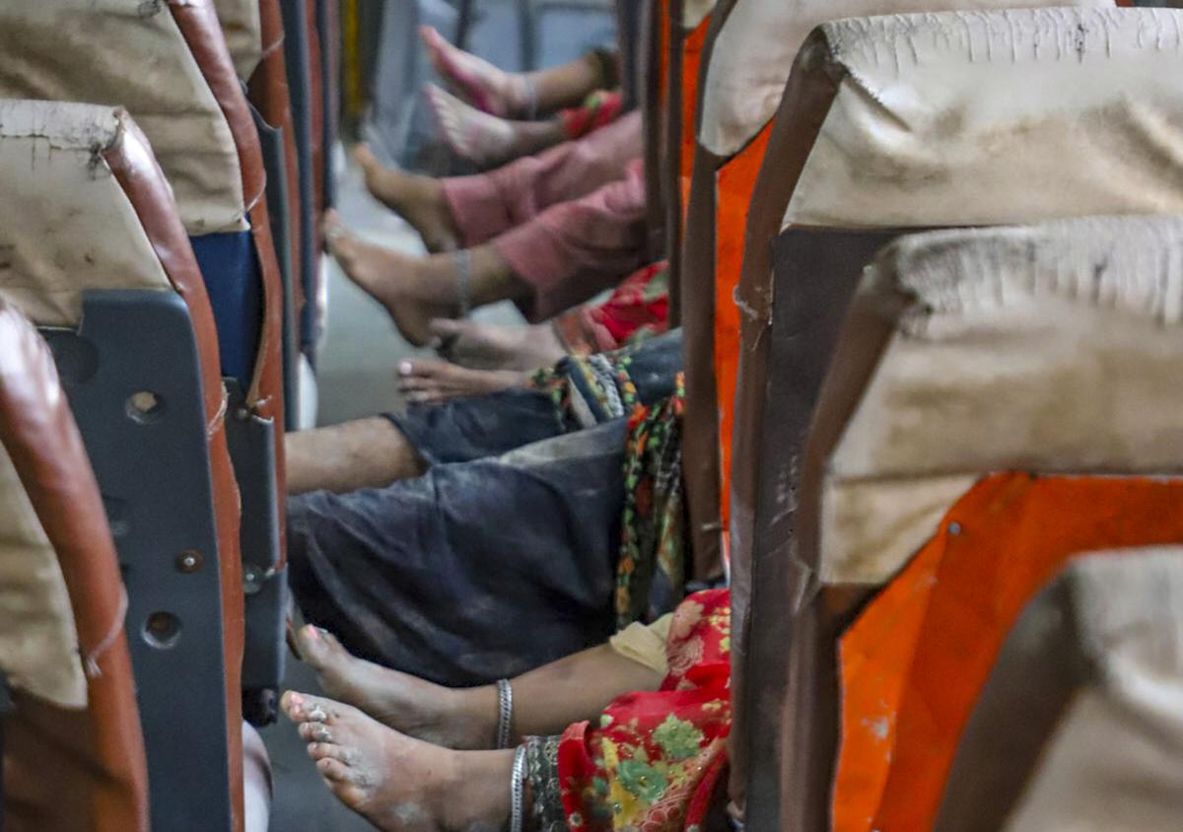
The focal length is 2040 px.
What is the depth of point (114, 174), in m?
1.454
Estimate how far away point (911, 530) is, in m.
1.311
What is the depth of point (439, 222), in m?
3.592
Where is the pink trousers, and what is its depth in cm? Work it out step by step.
Pixel: (562, 214)
Opposite edges: (465, 245), (643, 183)
Span in pixels = √((643 − 465)² + (245 − 183)²) = 188 px
Real span ≈ 30.0 cm
Depth = focal length × real span ÷ span in pixels = 2040 × 30.0 ÷ 188 = 325.5 cm
